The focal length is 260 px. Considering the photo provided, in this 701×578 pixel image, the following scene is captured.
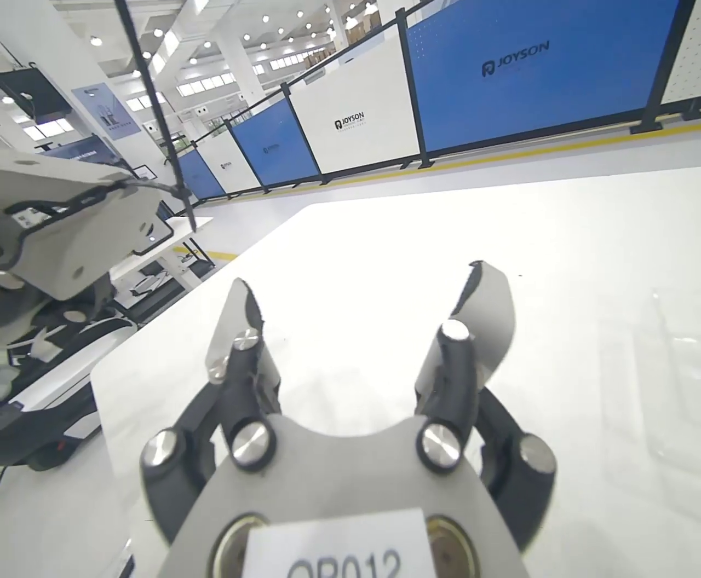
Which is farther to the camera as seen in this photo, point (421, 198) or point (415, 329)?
point (421, 198)

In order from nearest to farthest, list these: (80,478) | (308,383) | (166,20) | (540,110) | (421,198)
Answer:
(308,383) < (421,198) < (80,478) < (540,110) < (166,20)

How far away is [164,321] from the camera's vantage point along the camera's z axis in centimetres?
45.9

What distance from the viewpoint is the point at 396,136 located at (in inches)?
94.68

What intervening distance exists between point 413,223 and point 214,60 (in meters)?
6.96

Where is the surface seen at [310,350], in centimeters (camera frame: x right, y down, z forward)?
(-4.9, 8.4, 28.2)

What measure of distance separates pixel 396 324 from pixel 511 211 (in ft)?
0.79

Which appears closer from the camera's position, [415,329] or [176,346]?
[415,329]

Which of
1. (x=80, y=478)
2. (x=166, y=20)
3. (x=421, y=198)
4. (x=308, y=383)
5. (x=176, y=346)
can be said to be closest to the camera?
(x=308, y=383)

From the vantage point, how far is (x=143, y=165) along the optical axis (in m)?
4.33

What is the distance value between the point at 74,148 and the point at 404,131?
484.7 centimetres

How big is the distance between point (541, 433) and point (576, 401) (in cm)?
3.3

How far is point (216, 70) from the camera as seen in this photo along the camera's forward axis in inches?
198.84

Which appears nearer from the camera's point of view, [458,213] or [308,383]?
[308,383]

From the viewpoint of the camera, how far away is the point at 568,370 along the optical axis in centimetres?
17.8

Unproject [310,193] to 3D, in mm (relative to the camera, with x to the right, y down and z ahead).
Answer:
(-521, -1018, 3001)

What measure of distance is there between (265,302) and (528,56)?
2.31m

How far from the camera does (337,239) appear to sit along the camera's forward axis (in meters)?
0.47

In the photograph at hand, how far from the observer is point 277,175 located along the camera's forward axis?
3648 mm

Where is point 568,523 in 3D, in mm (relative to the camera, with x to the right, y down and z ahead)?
(110, 127, 125)

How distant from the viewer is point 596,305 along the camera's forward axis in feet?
0.68

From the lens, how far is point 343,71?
225.0 cm

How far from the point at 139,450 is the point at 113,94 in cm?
600.1
